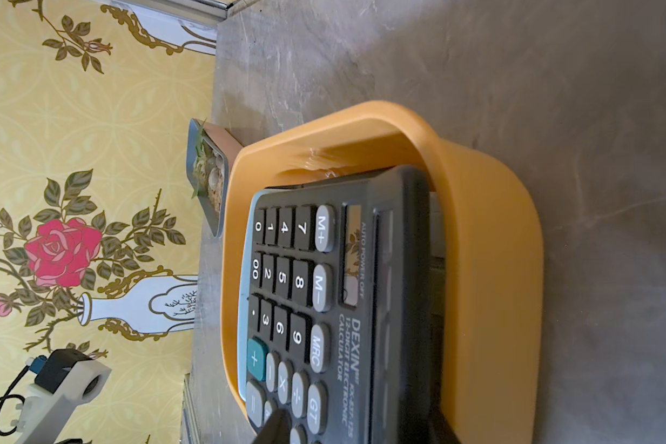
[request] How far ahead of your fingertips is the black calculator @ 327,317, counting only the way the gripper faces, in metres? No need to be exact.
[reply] Along the tool axis, the black calculator @ 327,317 sits beyond the tool tip by 0.03 metres.
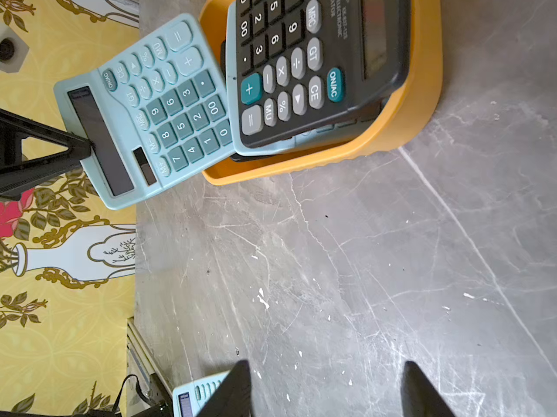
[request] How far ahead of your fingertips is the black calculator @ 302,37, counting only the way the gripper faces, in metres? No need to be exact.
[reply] Along the tool axis, the black calculator @ 302,37 sits beyond the tool tip by 0.15 metres.
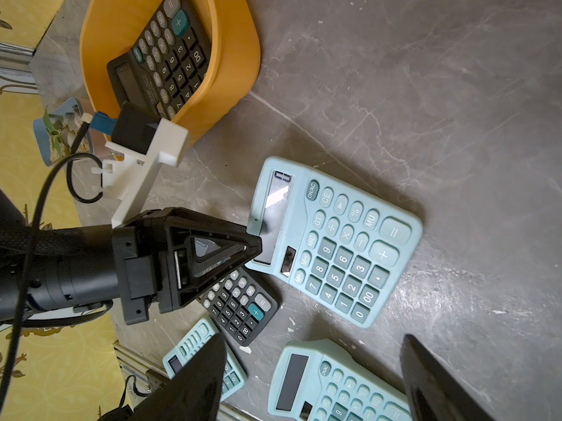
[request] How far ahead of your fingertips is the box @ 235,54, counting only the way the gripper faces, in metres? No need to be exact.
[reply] Along the tool axis, the box @ 235,54 sits beyond the tool tip by 0.17 metres.
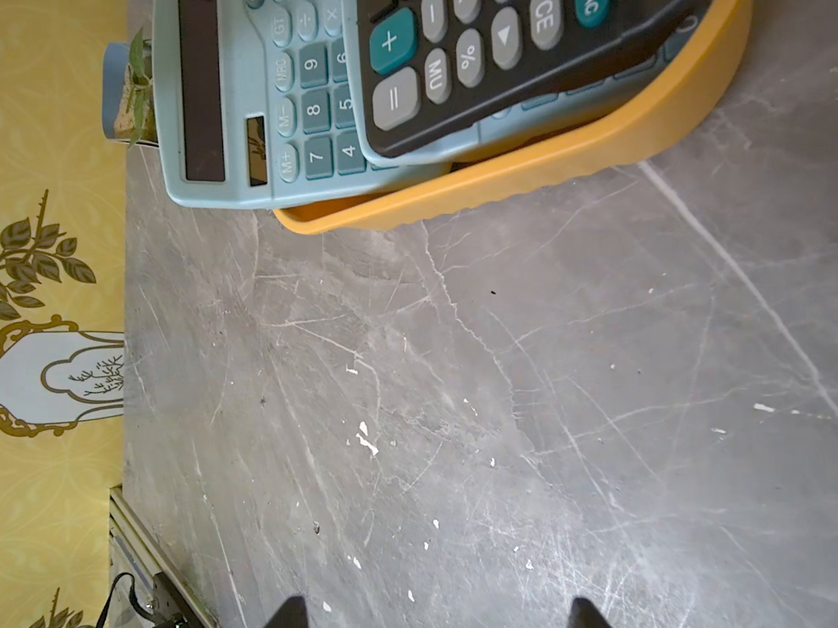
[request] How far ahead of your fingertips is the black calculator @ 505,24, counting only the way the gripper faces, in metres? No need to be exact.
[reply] Along the tool axis, the black calculator @ 505,24 sits beyond the tool tip by 0.12 metres.
